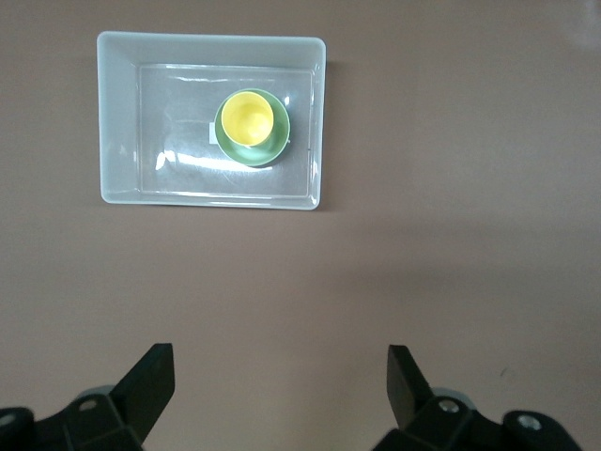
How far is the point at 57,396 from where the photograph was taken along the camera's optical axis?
0.665 metres

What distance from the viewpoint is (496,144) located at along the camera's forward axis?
24.38 inches

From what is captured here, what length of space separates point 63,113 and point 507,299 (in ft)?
2.749

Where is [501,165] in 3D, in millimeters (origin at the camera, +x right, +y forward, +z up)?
(342, 623, 110)

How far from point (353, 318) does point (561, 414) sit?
0.433 m

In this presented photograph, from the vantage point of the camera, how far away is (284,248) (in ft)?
2.089

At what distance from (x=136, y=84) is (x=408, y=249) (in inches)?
21.28

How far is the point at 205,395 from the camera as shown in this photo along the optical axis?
26.21 inches

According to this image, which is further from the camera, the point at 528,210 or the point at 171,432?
the point at 171,432

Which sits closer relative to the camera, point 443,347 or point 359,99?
point 359,99

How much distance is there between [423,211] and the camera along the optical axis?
63.1cm

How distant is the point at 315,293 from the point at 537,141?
463mm

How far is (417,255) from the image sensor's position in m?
0.639

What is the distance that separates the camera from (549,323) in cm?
65.4

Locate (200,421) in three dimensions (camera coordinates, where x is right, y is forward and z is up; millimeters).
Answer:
(-191, 672, -356)

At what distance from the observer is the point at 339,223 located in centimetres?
63.3

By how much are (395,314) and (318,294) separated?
5.62 inches

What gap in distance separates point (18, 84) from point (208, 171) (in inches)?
13.67

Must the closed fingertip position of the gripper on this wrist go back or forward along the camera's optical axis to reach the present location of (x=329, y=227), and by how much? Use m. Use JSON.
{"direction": "forward", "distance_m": 0.469}

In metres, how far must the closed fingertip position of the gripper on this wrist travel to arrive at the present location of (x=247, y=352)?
0.526

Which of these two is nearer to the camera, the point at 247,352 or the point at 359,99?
the point at 359,99

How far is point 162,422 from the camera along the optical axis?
0.672 meters

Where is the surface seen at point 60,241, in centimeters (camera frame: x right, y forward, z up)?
(-42.6, 63.3, -2.0)

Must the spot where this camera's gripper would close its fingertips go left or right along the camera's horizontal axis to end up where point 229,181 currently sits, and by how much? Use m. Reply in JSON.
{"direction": "left", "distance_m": 0.116}

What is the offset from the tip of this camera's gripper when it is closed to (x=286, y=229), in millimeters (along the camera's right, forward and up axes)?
(-18, 469, 62)
